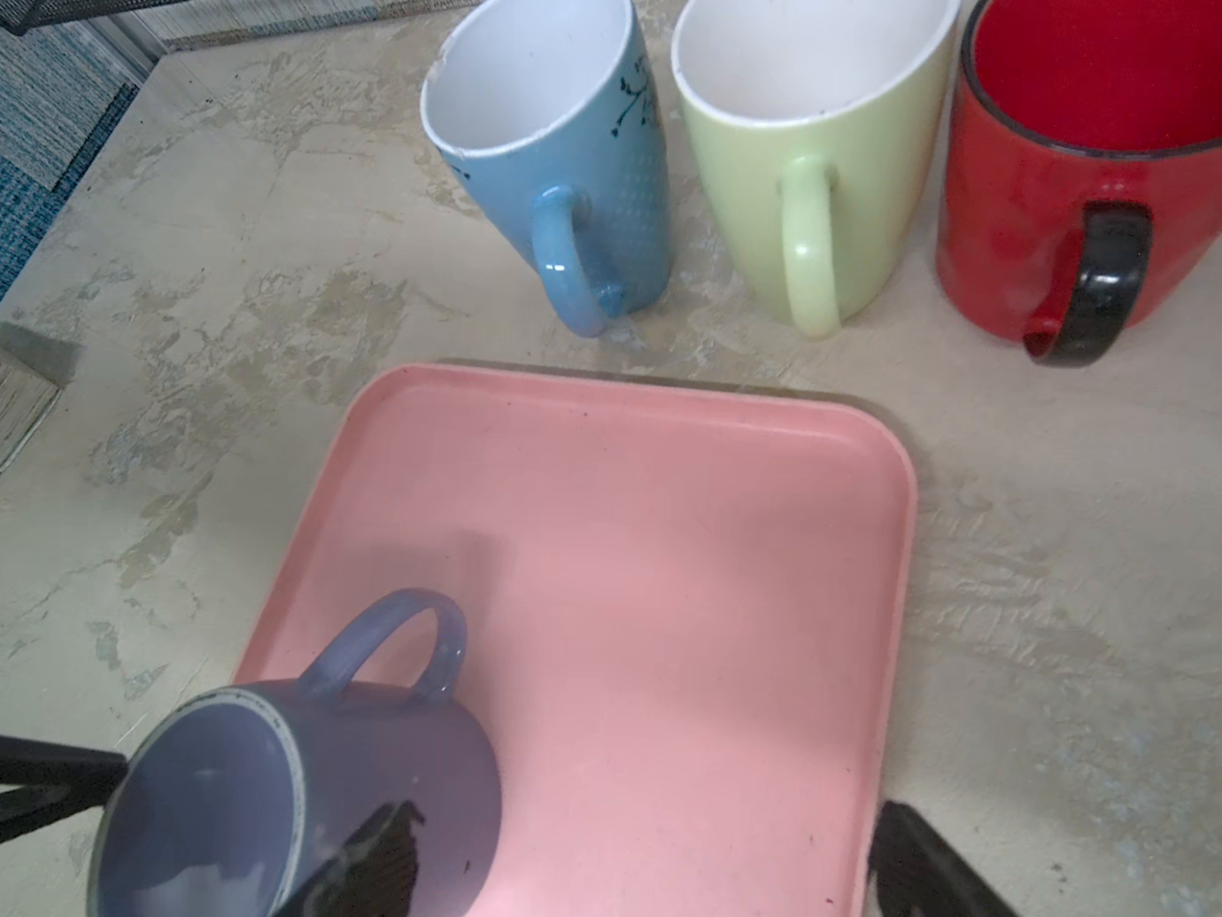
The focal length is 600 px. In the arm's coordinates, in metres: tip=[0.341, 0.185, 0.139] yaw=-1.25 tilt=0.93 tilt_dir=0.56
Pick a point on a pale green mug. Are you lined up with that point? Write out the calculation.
Pale green mug: pixel (810, 68)
Where the gripper would land if lowered straight down: (747, 820)
Gap right in the picture: about 0.051 m
Gap up in the picture: about 0.227 m
Picture right, in the arm's axes = (cos(yaw), sin(yaw)) = (cos(-1.25), sin(-1.25)) = (0.315, -0.949)
Picture up, in the arm's axes = (-sin(yaw), cos(yaw)) = (0.949, 0.315)
Move = gap right * picture right + gap up * picture up = 0.051 * (0.315, -0.949) + 0.227 * (0.949, 0.315) = (0.231, 0.023) m
Target = tip + move = (0.341, 0.185) + (0.231, 0.023) = (0.572, 0.208) m
Length of the move = sqrt(0.231^2 + 0.023^2) = 0.232 m
Lined up (within 0.02 m)? 0.232 >= 0.02, so no
